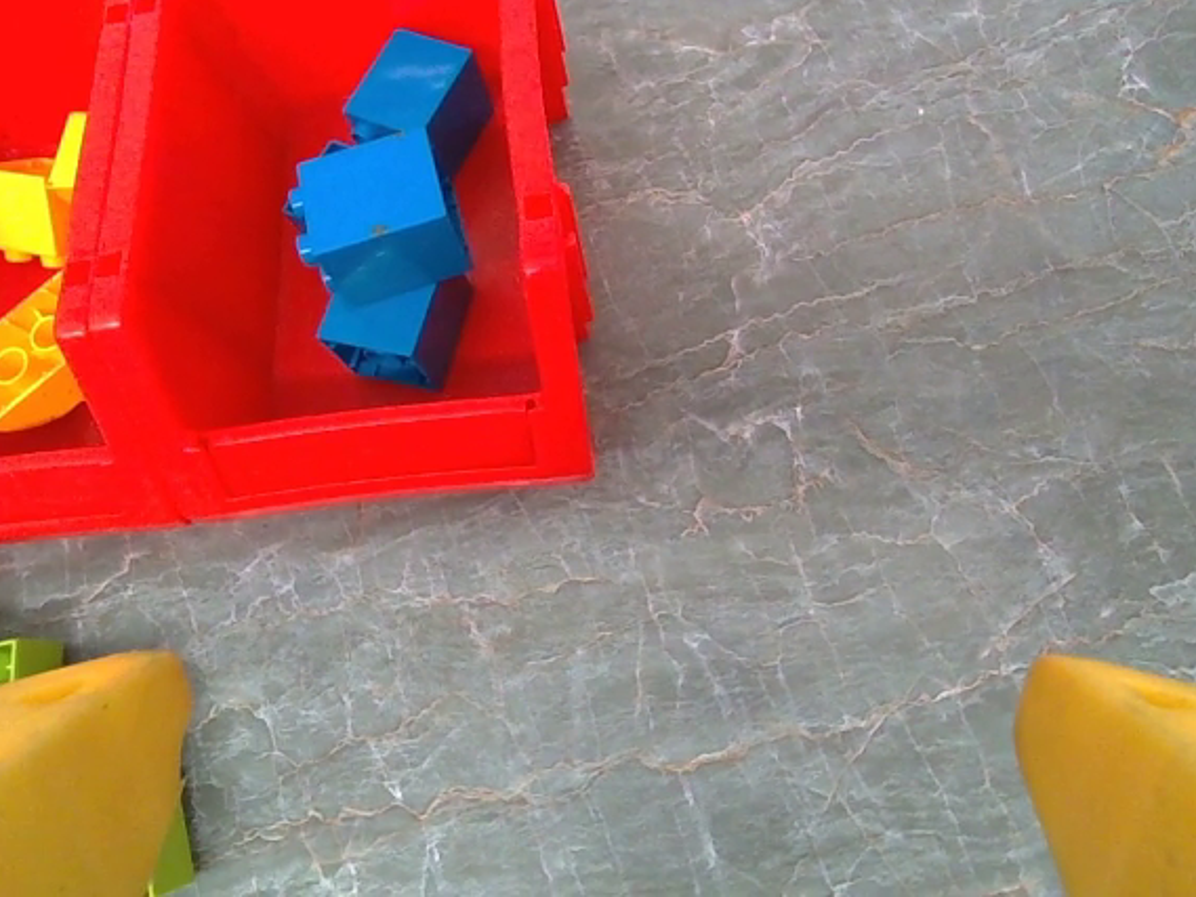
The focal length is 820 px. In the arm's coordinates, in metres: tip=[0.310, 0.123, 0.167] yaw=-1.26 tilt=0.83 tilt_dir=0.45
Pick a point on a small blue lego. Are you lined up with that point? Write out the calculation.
Small blue lego: at (381, 236)
Where the gripper would land if lowered vertically: (684, 700)
Gap right in the picture ≈ -0.073 m
Gap up in the picture ≈ 0.116 m
Picture right, in the arm's axes = (cos(yaw), sin(yaw)) = (cos(-1.26), sin(-1.26)) = (0.306, -0.952)
Picture up, in the arm's axes = (-sin(yaw), cos(yaw)) = (0.952, 0.306)
Move = gap right · picture right + gap up · picture up = -0.073 · (0.306, -0.952) + 0.116 · (0.952, 0.306) = (0.088, 0.105) m
Target = tip + move = (0.310, 0.123) + (0.088, 0.105) = (0.398, 0.228) m
Length of the move = √(0.088² + 0.105²) = 0.137 m
Lined up (within 0.02 m)? 0.137 ≥ 0.02, so no
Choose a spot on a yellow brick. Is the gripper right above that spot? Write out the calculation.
Yellow brick: at (13, 377)
Where the gripper would land if lowered vertically: (684, 700)
Gap right in the picture ≈ -0.220 m
Gap up in the picture ≈ 0.101 m
Picture right, in the arm's axes = (cos(yaw), sin(yaw)) = (cos(-1.26), sin(-1.26)) = (0.306, -0.952)
Picture up, in the arm's axes = (-sin(yaw), cos(yaw)) = (0.952, 0.306)
Move = gap right · picture right + gap up · picture up = -0.220 · (0.306, -0.952) + 0.101 · (0.952, 0.306) = (0.029, 0.240) m
Target = tip + move = (0.310, 0.123) + (0.029, 0.240) = (0.339, 0.363) m
Length of the move = √(0.029² + 0.240²) = 0.242 m
Lined up (within 0.02 m)? 0.242 ≥ 0.02, so no
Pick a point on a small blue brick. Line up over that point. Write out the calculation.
Small blue brick: at (423, 82)
Where the gripper would land if lowered vertically: (684, 700)
Gap right in the picture ≈ -0.078 m
Gap up in the picture ≈ 0.194 m
Picture right, in the arm's axes = (cos(yaw), sin(yaw)) = (cos(-1.26), sin(-1.26)) = (0.306, -0.952)
Picture up, in the arm's axes = (-sin(yaw), cos(yaw)) = (0.952, 0.306)
Move = gap right · picture right + gap up · picture up = -0.078 · (0.306, -0.952) + 0.194 · (0.952, 0.306) = (0.161, 0.134) m
Target = tip + move = (0.310, 0.123) + (0.161, 0.134) = (0.471, 0.257) m
Length of the move = √(0.161² + 0.134²) = 0.209 m
Lined up already (within 0.02 m)? 0.209 ≥ 0.02, so no
